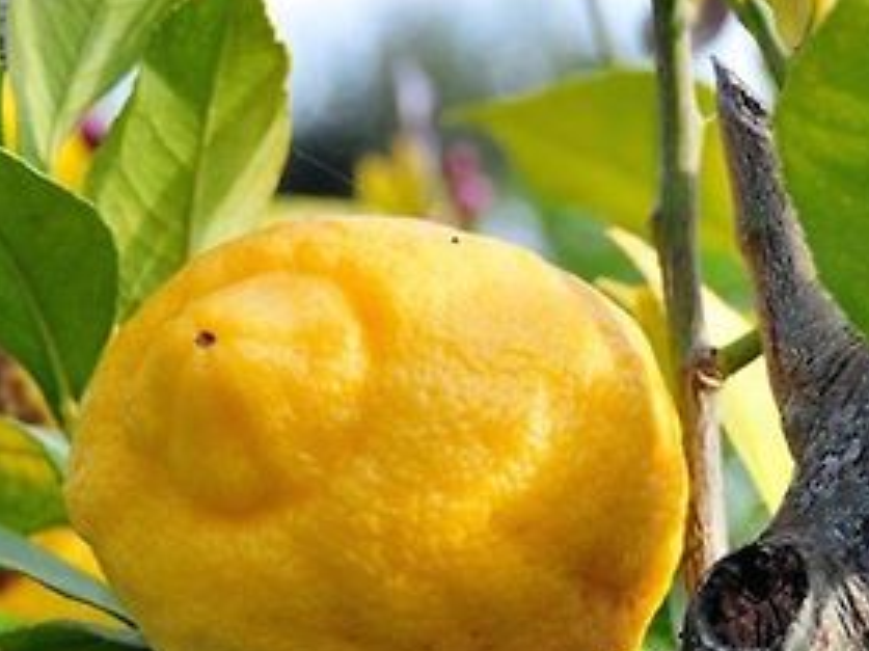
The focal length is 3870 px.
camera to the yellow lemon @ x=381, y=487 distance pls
19.4 in
